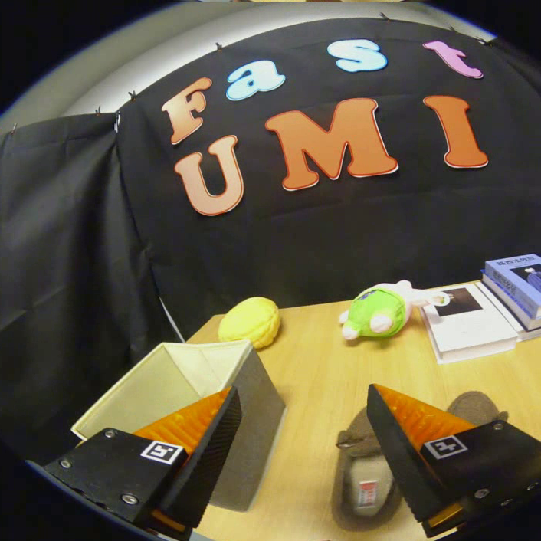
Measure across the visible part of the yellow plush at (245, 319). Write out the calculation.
Physical size: about 13.8 cm
Opposite edges: (224, 315), (278, 326)
Apparent size = sqrt((278 - 224)^2 + (326 - 315)^2) = 55 px
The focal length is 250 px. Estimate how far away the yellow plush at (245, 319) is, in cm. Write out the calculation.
Distance from the camera = focal length * physical size / apparent size = 250 * 13.8 / 55 = 62.7 cm
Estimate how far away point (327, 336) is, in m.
0.586
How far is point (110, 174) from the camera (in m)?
0.786
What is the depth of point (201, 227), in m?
0.888
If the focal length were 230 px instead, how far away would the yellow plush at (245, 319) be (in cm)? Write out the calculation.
Distance from the camera = focal length * physical size / apparent size = 230 * 13.8 / 55 = 57.7 cm
